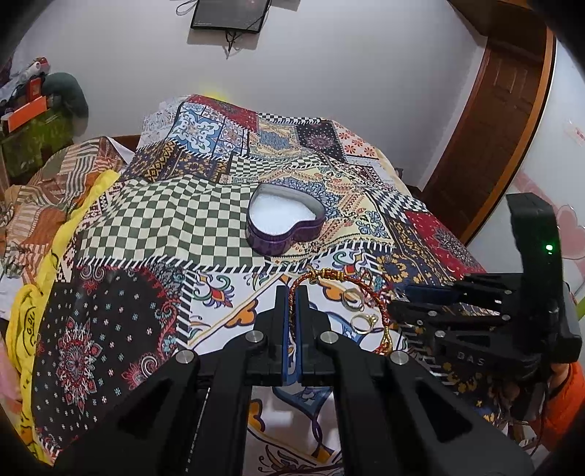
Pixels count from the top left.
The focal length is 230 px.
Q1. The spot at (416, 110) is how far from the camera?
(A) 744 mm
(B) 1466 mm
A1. B

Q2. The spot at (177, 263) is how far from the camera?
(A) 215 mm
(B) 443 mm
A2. A

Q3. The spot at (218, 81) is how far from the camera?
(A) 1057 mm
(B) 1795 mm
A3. A

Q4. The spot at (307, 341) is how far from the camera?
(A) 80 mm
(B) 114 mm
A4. A

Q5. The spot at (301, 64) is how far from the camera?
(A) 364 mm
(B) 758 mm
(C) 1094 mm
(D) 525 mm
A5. C

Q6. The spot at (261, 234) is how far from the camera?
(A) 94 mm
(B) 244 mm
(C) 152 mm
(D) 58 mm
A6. B

